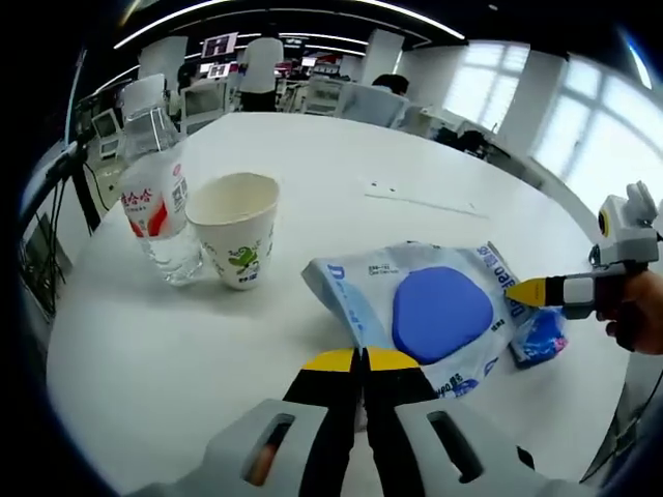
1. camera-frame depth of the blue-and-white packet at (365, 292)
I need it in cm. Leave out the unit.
14.3
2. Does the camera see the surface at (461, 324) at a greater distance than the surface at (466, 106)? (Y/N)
N.
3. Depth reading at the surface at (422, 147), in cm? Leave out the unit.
67.5
